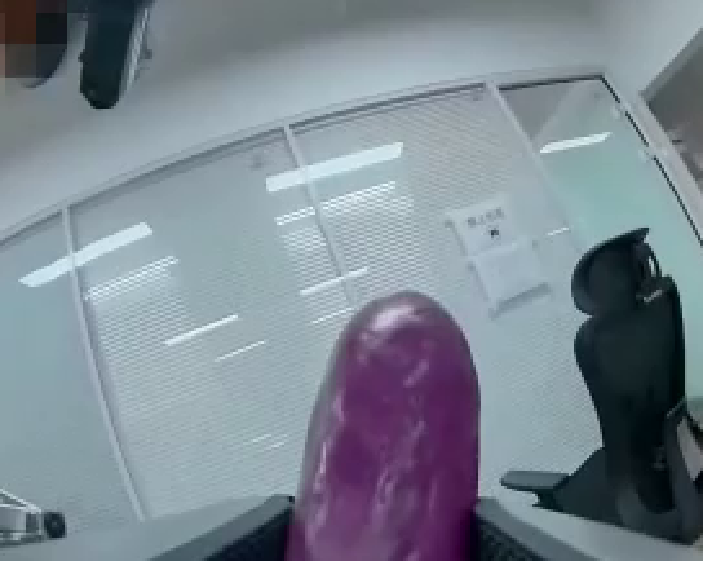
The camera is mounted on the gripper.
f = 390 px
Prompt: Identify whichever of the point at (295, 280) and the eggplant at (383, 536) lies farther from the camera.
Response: The point at (295, 280).

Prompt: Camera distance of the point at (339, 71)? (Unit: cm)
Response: Approximately 192.6 cm.

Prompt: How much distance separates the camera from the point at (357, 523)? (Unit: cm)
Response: Roughly 7.8 cm.

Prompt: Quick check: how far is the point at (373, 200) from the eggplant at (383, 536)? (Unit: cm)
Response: Estimated: 168.5 cm.

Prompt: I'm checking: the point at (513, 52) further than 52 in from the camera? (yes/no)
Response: yes

